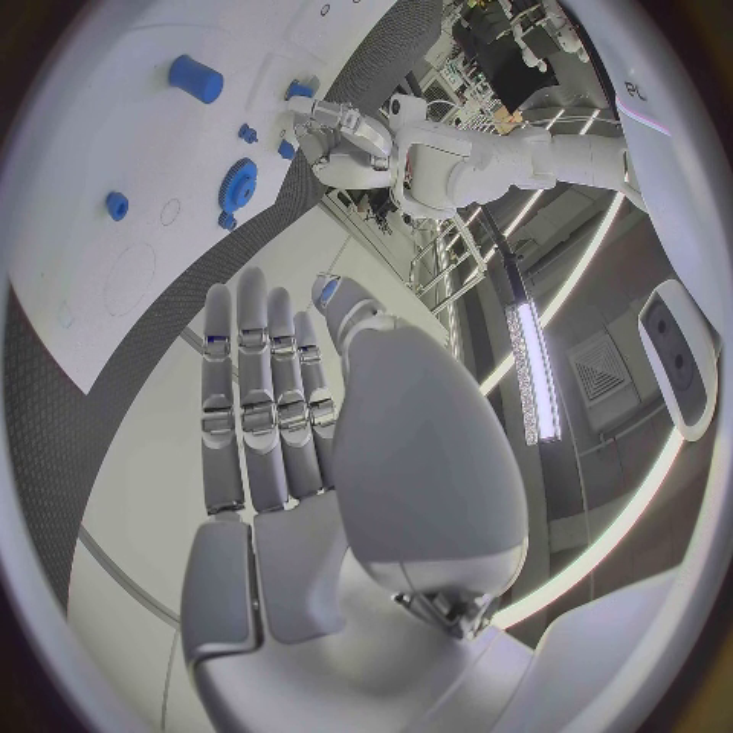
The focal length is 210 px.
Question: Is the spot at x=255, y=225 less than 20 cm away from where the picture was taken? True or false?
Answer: False

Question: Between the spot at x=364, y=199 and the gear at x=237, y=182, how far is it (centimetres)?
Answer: 213.3 cm

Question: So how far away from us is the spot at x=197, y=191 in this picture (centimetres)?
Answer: 14.7 cm

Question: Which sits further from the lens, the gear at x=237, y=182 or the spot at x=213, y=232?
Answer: The spot at x=213, y=232

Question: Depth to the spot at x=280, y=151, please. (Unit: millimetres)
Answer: 235 mm

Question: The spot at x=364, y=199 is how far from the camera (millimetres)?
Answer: 1913 mm

